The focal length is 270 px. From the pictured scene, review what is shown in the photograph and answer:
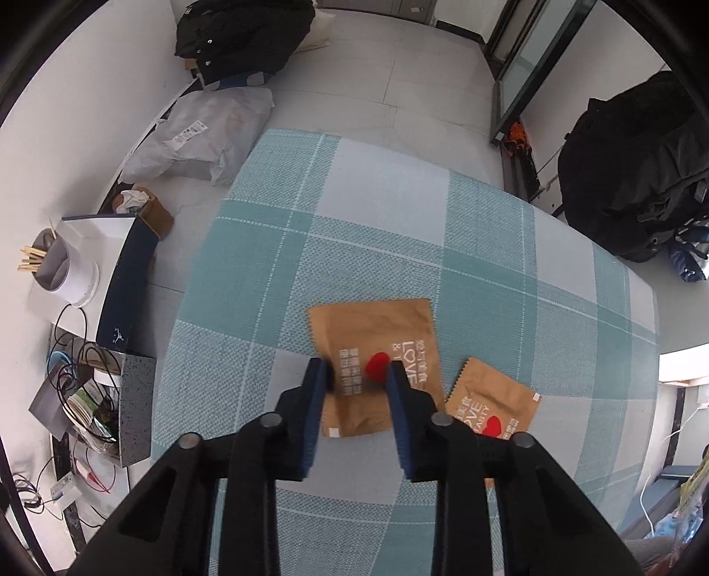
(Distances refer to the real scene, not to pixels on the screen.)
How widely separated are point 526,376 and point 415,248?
0.102 meters

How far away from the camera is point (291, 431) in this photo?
0.074 m

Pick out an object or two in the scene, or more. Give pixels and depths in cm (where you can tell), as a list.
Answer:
- brown paper packet (367,328): 12.7 cm
- teal plaid tablecloth (354,221): 14.5 cm
- plastic bag (208,132): 50.5 cm
- black jacket (239,35)

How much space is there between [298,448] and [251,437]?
1.4 cm

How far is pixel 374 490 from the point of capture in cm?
11.5

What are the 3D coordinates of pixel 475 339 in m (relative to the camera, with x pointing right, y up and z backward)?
(0.066, -0.020, -0.138)

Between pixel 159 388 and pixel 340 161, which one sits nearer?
pixel 159 388

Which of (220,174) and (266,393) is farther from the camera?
(220,174)

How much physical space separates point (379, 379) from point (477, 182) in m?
0.144

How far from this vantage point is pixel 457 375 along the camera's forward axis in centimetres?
13.2

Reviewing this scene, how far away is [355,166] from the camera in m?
0.154

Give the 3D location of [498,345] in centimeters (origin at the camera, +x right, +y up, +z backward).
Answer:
(8.2, -2.4, -13.8)

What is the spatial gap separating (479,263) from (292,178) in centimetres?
12.2

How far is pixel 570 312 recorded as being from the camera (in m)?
0.149

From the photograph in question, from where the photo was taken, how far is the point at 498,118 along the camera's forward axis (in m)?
0.726

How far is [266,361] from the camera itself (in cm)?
12.5

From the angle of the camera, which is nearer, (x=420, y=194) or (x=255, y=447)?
(x=255, y=447)

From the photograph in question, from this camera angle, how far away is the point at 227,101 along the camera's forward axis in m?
0.545
